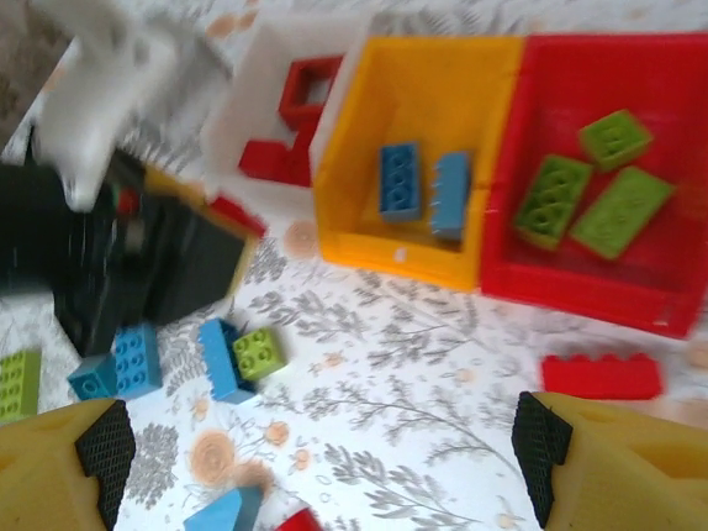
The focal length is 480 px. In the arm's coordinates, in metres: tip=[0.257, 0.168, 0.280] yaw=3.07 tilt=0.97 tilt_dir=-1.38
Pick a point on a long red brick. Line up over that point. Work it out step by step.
Long red brick: pixel (601, 374)
Spot straight below the gripper: (466, 463)
Offset right in the picture ≈ 0.087 m
Offset up in the picture ≈ 0.043 m
Picture right, in the arm's axes = (cos(yaw), sin(yaw)) = (cos(3.07), sin(3.07)) = (-0.997, 0.072)
Picture up, in the arm's axes = (-sin(yaw), cos(yaw)) = (-0.072, -0.997)
Move = offset right × picture right + offset up × picture up = 0.087 × (-0.997, 0.072) + 0.043 × (-0.072, -0.997) = (-0.090, -0.037) m
Target = tip + move = (0.257, 0.168) + (-0.090, -0.037) = (0.167, 0.131) m
Length of the move = √((-0.090)² + (-0.037)²) = 0.097 m
Already lined up (within 0.02 m)? 0.097 ≥ 0.02, so no
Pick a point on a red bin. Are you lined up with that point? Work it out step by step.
Red bin: pixel (609, 296)
Spot straight below the gripper: (466, 463)
Offset right in the picture ≈ 0.101 m
Offset up in the picture ≈ 0.085 m
Picture right, in the arm's axes = (cos(yaw), sin(yaw)) = (cos(3.07), sin(3.07)) = (-0.997, 0.072)
Picture up, in the arm's axes = (-sin(yaw), cos(yaw)) = (-0.072, -0.997)
Move = offset right × picture right + offset up × picture up = 0.101 × (-0.997, 0.072) + 0.085 × (-0.072, -0.997) = (-0.107, -0.077) m
Target = tip + move = (0.257, 0.168) + (-0.107, -0.077) = (0.150, 0.091) m
Length of the move = √((-0.107)² + (-0.077)²) = 0.132 m
Lined up (within 0.02 m)? 0.132 ≥ 0.02, so no
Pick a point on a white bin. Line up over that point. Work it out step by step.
White bin: pixel (270, 74)
Spot straight below the gripper: (466, 463)
Offset right in the picture ≈ -0.126 m
Offset up in the picture ≈ 0.343 m
Picture right, in the arm's axes = (cos(yaw), sin(yaw)) = (cos(3.07), sin(3.07)) = (-0.997, 0.072)
Picture up, in the arm's axes = (-sin(yaw), cos(yaw)) = (-0.072, -0.997)
Move = offset right × picture right + offset up × picture up = -0.126 × (-0.997, 0.072) + 0.343 × (-0.072, -0.997) = (0.101, -0.351) m
Target = tip + move = (0.257, 0.168) + (0.101, -0.351) = (0.358, -0.183) m
Length of the move = √(0.101² + (-0.351)²) = 0.365 m
Already lined up (within 0.02 m)? 0.365 ≥ 0.02, so no
